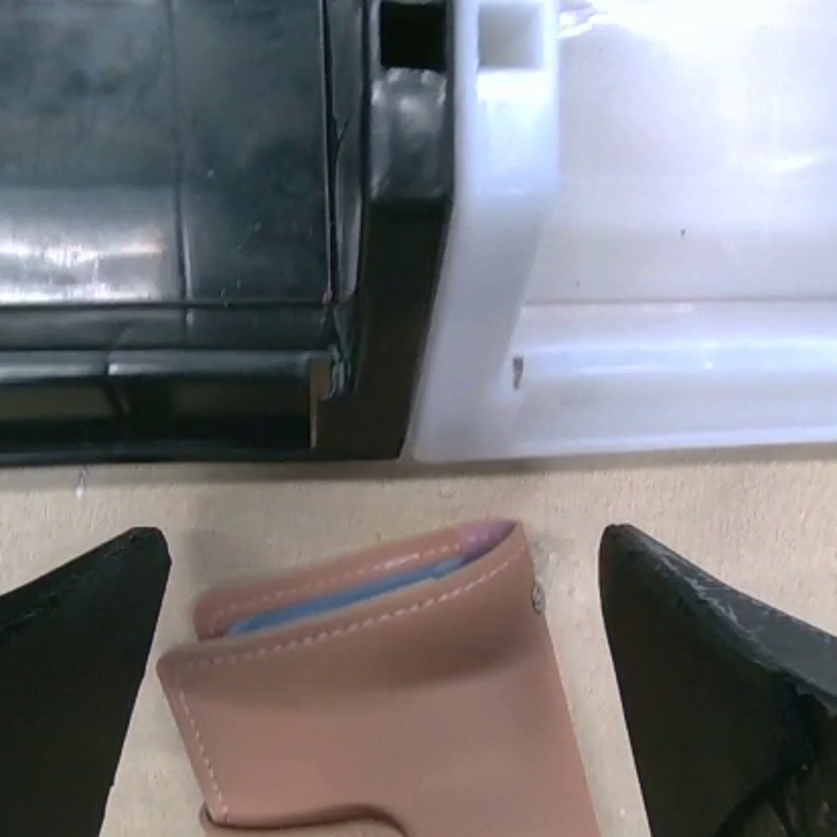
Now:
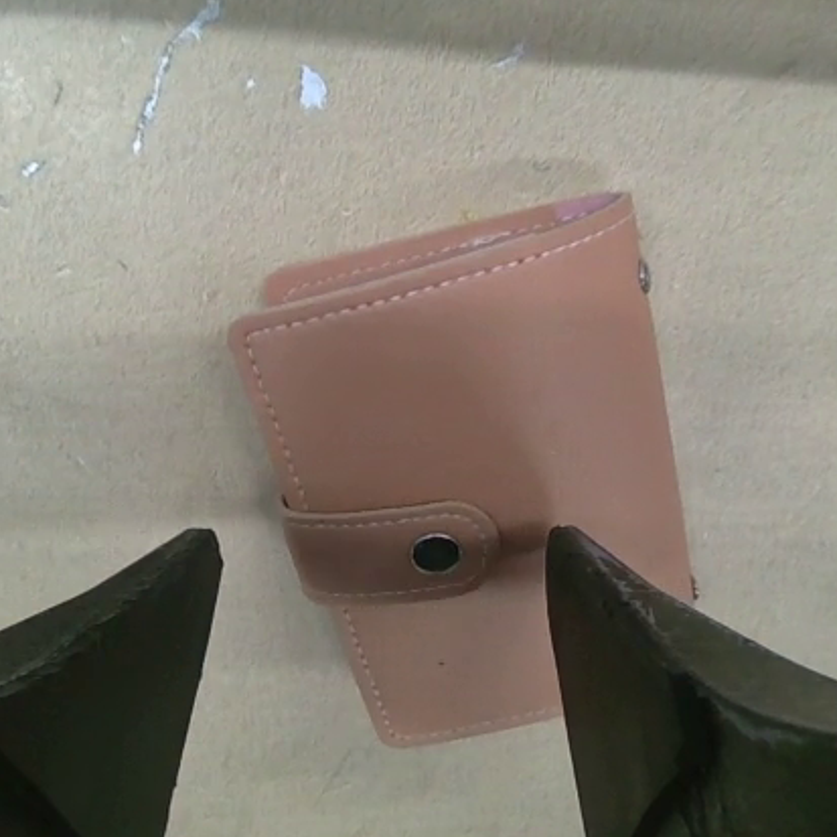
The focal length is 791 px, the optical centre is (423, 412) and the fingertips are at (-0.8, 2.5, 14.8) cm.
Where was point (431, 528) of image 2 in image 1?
out of view
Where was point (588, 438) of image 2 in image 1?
[491, 752]
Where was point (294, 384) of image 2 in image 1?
[217, 716]
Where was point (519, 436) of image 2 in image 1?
[428, 756]
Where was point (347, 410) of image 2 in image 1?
[267, 739]
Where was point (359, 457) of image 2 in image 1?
[279, 781]
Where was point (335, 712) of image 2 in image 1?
out of view
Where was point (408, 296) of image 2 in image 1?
[334, 635]
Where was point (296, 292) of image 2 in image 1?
[225, 615]
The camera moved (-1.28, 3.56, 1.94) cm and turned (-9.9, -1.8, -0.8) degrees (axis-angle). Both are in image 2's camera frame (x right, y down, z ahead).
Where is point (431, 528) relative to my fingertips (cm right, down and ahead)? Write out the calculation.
Match in image 1: out of view, so can't triangulate
Estimated depth ≈ 15.0 cm
Right of the camera = (x − centre x) × depth ÷ focal length = (431 − 423) × 15.0 ÷ 791 = 0.2 cm
Down from the camera = (y − centre y) × depth ÷ focal length = (528 − 412) × 15.0 ÷ 791 = 2.2 cm
Offset = (right, down, depth) − fingertips = (0.2, 2.2, 15.0) − (-0.8, 2.5, 14.8) = (1.0, -0.3, 0.2) cm
If I closed now, would that point be between the fingertips? yes
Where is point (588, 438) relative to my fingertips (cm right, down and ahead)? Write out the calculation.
Match in image 1: (491, 752)
Lens distortion: small
Without the rotation = (491, 752) rotated by (9.9, 1.8, 0.8) degrees = (508, 602)
Disparity in y = 602 − 438 = 164 px
Pixels from centre = 602 − 412 = 190 px
Depth = (focal length × move down − pixels from centre × move ahead) ÷ disparity = (791 × 3.56 − 190 × 1.94) ÷ 164 = (2815.96 − 368.6) ÷ 164 = 2447.36 ÷ 164 = 14.9 cm
Right of the camera = (x − centre x) × depth ÷ focal length = (588 − 423) × 14.9 ÷ 791 = 3.1 cm
Down from the camera = (y − centre y) × depth ÷ focal length = (438 − 412) × 14.9 ÷ 791 = 0.5 cm
Offset = (right, down, depth) − fingertips = (3.1, 0.5, 14.9) − (-0.8, 2.5, 14.8) = (3.9, -2.0, 0.1) cm
If I closed now, would that point be between the fingertips? maybe
